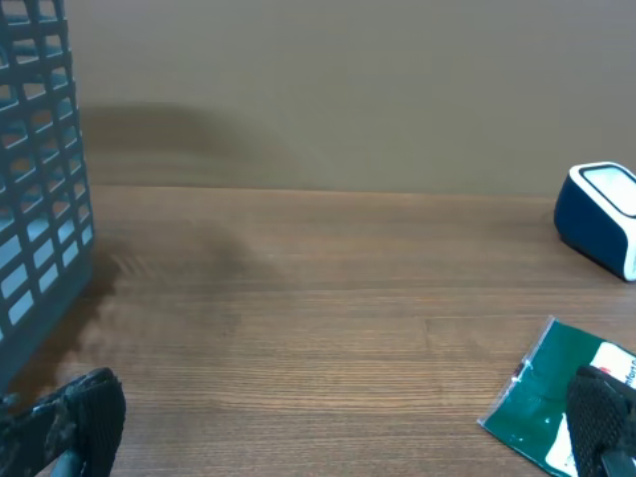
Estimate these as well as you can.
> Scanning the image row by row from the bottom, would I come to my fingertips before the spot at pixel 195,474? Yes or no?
No.
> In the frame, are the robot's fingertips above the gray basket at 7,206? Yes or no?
No.
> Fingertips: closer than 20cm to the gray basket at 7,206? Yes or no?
No.
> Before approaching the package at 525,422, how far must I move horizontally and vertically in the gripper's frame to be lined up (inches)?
4.7in to the right, 6.6in down.
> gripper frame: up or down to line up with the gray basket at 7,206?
Down.
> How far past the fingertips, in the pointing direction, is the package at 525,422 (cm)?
13.6cm.
